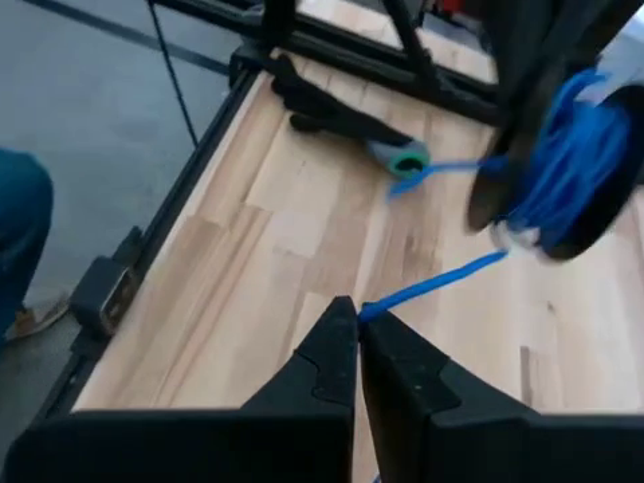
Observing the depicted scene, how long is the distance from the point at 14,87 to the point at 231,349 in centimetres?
149.7

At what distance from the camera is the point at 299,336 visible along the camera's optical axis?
1.262 ft

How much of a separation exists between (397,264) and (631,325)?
27.8 cm

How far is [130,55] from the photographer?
1.583 m

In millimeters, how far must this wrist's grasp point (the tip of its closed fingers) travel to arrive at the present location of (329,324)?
21

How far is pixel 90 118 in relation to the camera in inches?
54.82

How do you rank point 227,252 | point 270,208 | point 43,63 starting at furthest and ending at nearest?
1. point 43,63
2. point 270,208
3. point 227,252

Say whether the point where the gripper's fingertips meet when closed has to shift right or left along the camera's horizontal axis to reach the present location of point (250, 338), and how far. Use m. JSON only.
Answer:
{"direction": "left", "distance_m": 0.071}

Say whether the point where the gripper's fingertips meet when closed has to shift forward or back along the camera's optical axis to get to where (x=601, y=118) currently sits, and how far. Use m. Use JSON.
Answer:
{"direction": "forward", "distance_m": 0.019}

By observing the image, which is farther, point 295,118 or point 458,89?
point 458,89

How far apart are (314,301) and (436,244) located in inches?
6.30

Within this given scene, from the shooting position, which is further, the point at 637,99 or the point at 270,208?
the point at 270,208

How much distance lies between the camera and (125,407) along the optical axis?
324 millimetres

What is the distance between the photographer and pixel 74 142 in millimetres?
1328

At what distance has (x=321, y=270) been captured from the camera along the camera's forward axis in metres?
0.425

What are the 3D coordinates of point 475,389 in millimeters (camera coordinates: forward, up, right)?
(64, -22, 23)

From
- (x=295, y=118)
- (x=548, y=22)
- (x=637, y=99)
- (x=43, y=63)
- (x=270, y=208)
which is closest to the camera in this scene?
(x=637, y=99)

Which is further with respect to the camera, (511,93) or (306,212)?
(306,212)

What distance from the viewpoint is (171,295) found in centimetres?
37.6

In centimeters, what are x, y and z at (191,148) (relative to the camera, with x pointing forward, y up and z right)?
(142.6, 30.8, -43.3)

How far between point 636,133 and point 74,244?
4.217 ft

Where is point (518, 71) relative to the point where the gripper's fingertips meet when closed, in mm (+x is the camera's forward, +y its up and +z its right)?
(46, 80, 61)

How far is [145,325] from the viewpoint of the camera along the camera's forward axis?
1.169 feet

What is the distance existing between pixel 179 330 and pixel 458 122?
1.505ft

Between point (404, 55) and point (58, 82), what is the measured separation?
1.323 meters

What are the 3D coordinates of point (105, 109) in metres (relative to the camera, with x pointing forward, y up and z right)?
(1.426, 0.439, -0.721)

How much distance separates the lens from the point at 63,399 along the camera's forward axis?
31.4cm
